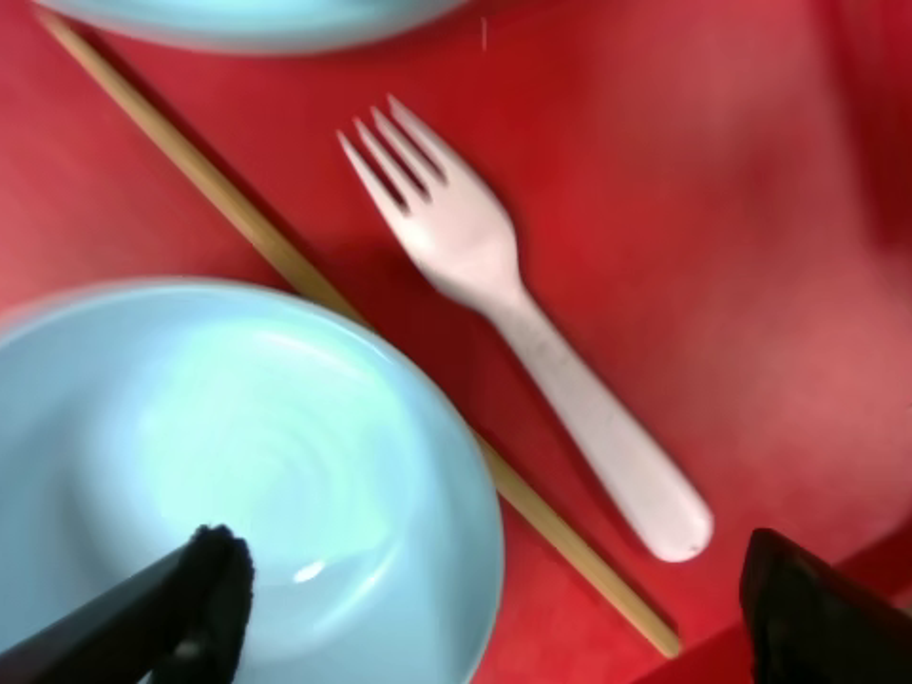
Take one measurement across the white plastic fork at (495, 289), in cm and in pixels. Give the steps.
True span ≈ 15.9 cm
Endpoints: (373, 112), (682, 559)
Span in pixels = √((682 − 373)² + (559 − 112)²) = 543 px
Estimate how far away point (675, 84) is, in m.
0.173
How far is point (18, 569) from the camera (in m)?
0.133
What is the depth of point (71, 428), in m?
0.143
